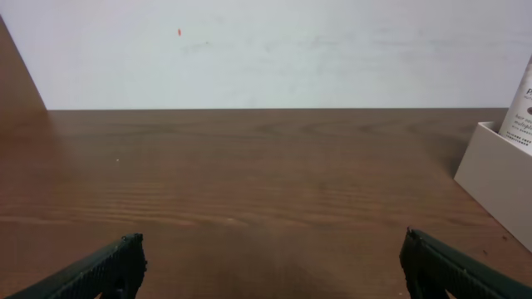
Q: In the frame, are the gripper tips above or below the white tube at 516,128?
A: below
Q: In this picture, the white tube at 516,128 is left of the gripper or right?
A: right
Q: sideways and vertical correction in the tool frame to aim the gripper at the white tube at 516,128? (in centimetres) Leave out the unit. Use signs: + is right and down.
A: [27.4, 3.6]
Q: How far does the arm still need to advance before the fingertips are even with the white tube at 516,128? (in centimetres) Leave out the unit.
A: 20.5
